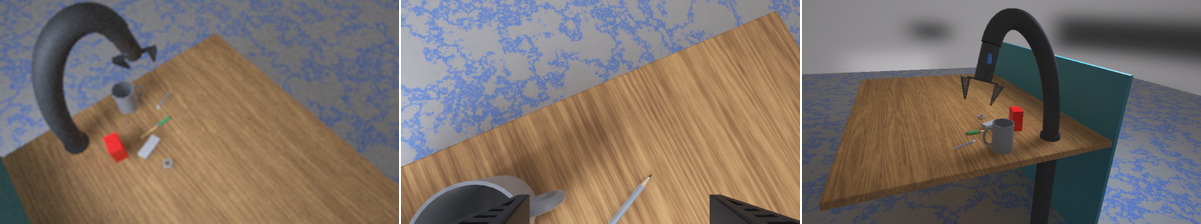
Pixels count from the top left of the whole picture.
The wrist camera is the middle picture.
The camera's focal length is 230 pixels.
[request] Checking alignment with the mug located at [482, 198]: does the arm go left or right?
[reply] Left for the mug located at [482, 198].
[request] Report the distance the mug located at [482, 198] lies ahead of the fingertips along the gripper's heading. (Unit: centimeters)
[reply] I'd say 16.4 centimeters.
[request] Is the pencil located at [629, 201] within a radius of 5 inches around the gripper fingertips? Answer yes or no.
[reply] no
